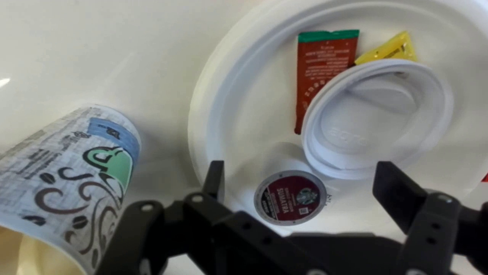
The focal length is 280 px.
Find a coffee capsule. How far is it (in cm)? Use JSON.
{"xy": [291, 198], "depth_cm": 19.0}
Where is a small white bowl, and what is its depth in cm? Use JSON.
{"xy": [366, 126], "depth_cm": 19.3}
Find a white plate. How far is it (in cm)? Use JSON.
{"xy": [206, 110], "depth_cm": 18.4}
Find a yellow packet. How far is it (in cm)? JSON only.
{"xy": [392, 49], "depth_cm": 17.1}
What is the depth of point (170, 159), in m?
0.222
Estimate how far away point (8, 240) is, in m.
0.151
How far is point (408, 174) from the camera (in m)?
0.232
